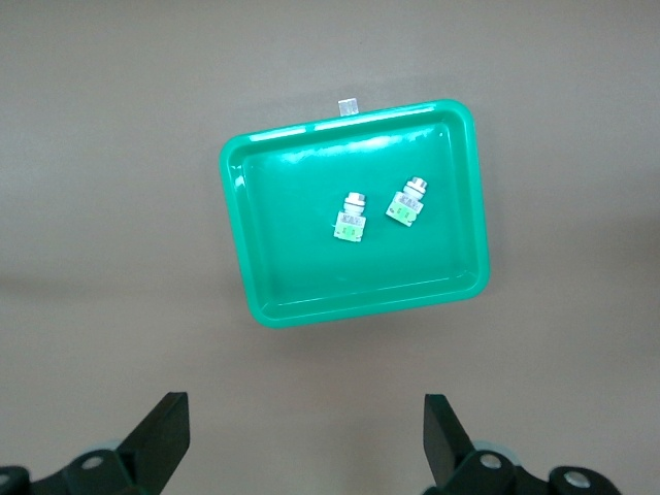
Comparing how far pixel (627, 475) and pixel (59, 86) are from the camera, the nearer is pixel (59, 86).
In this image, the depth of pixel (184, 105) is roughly 53.4 centimeters.
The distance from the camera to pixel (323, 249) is 56.3 centimeters.
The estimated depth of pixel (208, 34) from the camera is 51.8 centimeters.
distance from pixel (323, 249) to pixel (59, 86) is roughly 41.7 centimeters
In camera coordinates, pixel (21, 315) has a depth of 58.8 centimeters.
